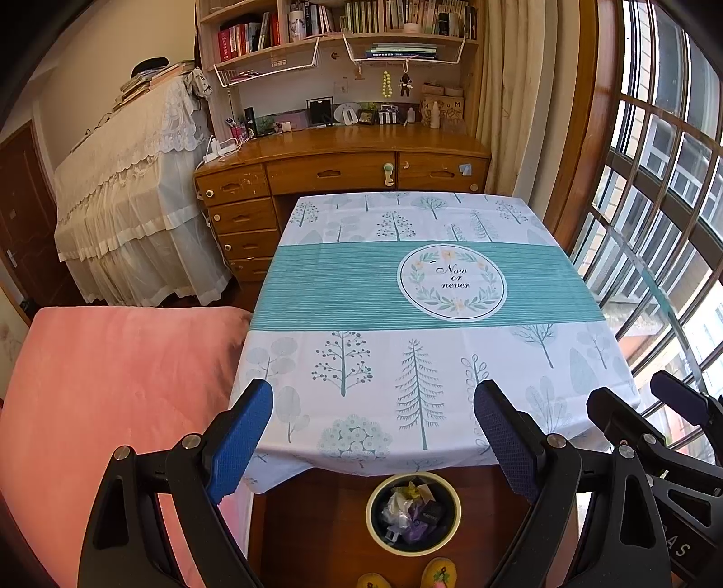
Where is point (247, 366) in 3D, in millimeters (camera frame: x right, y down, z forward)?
(-200, 90, 405)

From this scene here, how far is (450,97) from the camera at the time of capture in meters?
1.026

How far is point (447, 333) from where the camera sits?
42.7cm

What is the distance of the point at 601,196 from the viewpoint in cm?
65.4

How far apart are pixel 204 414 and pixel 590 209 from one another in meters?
1.266

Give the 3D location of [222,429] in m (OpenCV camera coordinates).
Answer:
(-0.050, 0.039, 0.076)

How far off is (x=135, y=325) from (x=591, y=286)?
1.476 metres

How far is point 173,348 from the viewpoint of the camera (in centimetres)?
57.7

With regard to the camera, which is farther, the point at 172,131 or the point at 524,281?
the point at 172,131

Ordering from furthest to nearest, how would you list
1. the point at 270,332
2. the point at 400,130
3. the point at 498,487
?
1. the point at 400,130
2. the point at 498,487
3. the point at 270,332

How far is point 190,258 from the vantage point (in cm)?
116.1

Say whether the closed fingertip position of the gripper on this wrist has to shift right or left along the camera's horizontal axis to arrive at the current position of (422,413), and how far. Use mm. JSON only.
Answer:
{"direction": "right", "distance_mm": 63}

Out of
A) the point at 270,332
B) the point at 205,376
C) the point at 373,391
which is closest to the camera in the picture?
the point at 373,391

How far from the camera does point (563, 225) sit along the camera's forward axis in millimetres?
782

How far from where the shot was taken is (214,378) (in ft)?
1.799

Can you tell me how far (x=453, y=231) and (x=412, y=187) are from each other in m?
0.485

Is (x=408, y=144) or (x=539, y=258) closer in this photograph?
(x=539, y=258)

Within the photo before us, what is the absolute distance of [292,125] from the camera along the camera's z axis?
1.192 meters

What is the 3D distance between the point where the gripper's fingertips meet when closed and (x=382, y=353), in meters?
0.283

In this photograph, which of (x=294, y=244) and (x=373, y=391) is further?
(x=294, y=244)

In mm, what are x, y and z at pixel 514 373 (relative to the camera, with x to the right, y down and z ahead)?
(206, 94, 369)

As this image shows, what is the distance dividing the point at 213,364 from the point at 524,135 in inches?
45.07

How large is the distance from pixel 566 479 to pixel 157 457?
125 mm

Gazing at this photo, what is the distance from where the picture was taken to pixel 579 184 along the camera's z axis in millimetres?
664

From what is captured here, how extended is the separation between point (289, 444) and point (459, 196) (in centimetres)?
74.5

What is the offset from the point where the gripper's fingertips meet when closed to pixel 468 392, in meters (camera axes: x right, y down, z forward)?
(0.130, 0.079, 0.227)

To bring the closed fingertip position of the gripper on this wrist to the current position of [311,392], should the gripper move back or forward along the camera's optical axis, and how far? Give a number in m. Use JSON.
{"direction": "forward", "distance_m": 0.245}
